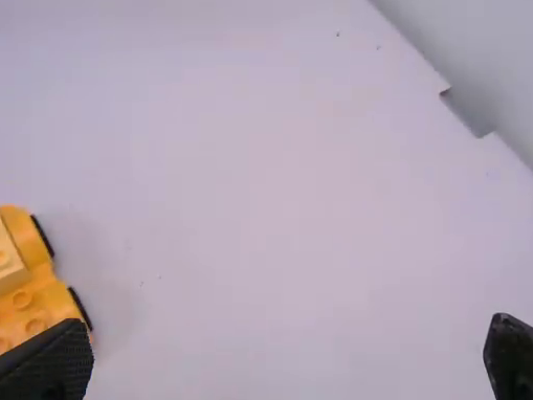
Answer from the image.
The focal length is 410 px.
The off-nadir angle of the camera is 34 degrees.
